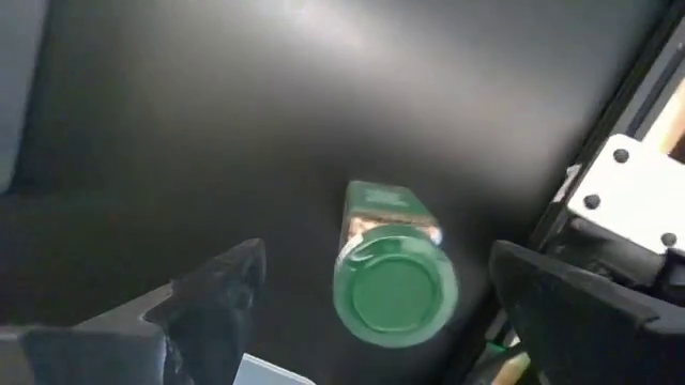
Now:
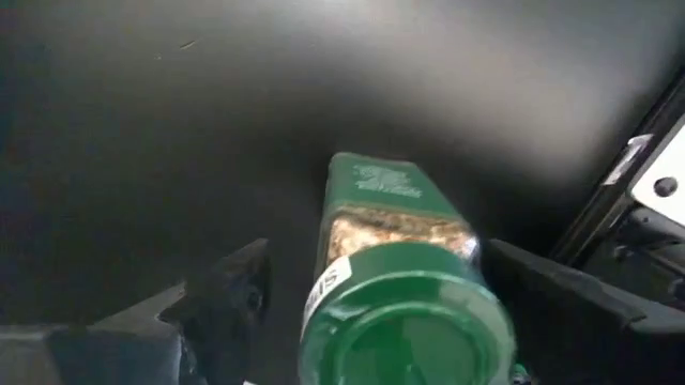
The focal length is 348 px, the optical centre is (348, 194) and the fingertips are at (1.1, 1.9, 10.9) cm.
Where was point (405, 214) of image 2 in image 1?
[396, 214]
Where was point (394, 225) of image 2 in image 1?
[390, 219]
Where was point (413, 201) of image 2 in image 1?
[403, 208]
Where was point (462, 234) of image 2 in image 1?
[434, 227]
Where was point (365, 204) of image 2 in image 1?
[371, 208]
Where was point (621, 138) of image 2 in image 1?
[565, 163]
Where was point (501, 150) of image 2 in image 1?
[474, 174]
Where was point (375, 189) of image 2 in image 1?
[377, 201]
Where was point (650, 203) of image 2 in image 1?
[583, 215]
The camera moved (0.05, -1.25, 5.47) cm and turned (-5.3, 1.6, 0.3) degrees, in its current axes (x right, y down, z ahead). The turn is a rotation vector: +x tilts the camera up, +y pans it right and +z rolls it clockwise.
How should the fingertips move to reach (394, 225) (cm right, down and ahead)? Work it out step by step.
In image 1: (390, 219)
Lens distortion: small
Without the rotation = (390, 219) rotated by (5.3, -1.6, -0.3) degrees = (380, 187)
Parallax in y = 187 - 225 = -38 px
Pixels from centre = 187 - 194 = -7 px
Depth = (focal length · move down - pixels from centre · move ahead) / parallax = (348 · (-1.25) - (-7) · 5.47) / (-38) = (-435 - (-38.29)) / (-38) = -396.71 / (-38) = 10.4 cm
Right of the camera = (x - centre x) · depth / focal length = (394 - 348) · 10.4 / 348 = 1.4 cm
Down from the camera = (y - centre y) · depth / focal length = (225 - 194) · 10.4 / 348 = 0.9 cm
From the fingertips = (right, down, depth) - fingertips = (1.4, 0.9, 10.4) - (1.1, 1.9, 10.9) = (0.3, -1.0, -0.5) cm
Between the fingers? maybe
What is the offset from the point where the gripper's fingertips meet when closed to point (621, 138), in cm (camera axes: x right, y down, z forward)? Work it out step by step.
In image 1: (565, 163)
Lens distortion: small
Without the rotation = (565, 163) rotated by (5.3, -1.6, -0.3) degrees = (554, 130)
Parallax in x = 554 - 621 = -67 px
Pixels from centre = 554 - 348 = 206 px
Depth = (focal length · move right - pixels from centre · move ahead) / parallax = (348 · 0.05 - 206 · 5.47) / (-67) = (17.4 - 1126.82) / (-67) = -1109.42 / (-67) = 16.6 cm
Right of the camera ≈ 13.2 cm
Down from the camera ≈ -2.7 cm
From the fingertips = (right, down, depth) - fingertips = (13.2, -2.7, 16.6) - (1.1, 1.9, 10.9) = (12.1, -4.6, 5.7) cm
Between the fingers? no
